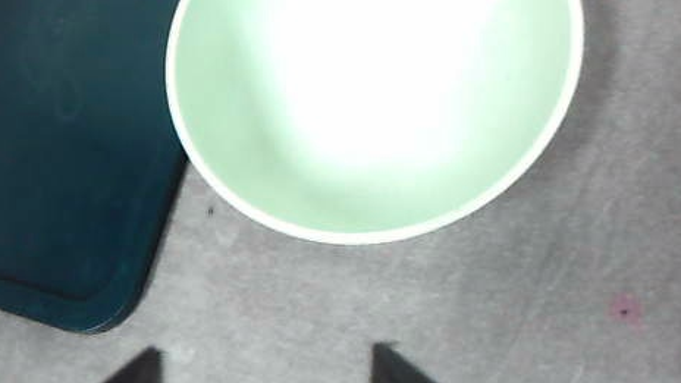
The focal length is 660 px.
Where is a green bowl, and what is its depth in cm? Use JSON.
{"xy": [376, 47], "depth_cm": 28.0}
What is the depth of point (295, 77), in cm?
28.5
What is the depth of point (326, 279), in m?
0.26
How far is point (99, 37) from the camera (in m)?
0.31
